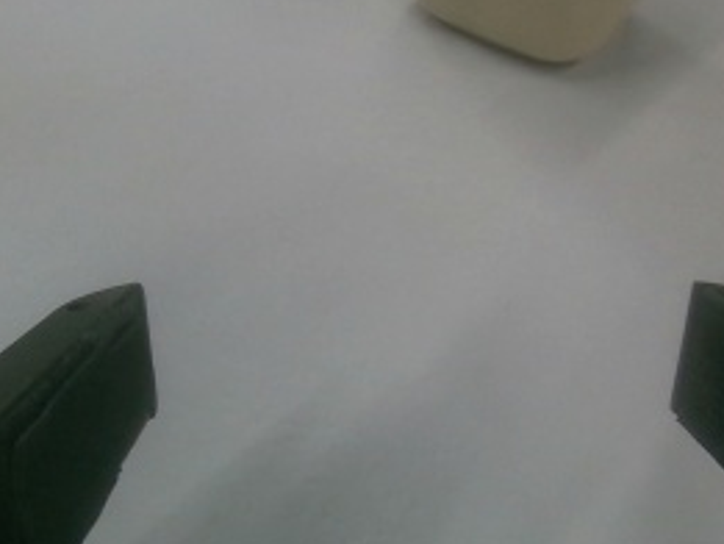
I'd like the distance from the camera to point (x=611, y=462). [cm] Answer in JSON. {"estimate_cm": 13.9}
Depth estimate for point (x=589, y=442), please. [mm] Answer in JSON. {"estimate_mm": 142}
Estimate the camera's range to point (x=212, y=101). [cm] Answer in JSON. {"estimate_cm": 20.4}
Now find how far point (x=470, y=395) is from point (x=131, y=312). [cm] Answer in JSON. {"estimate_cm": 8.8}
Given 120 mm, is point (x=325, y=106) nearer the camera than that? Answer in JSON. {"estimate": false}
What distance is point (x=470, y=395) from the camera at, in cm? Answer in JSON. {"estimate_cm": 14.7}
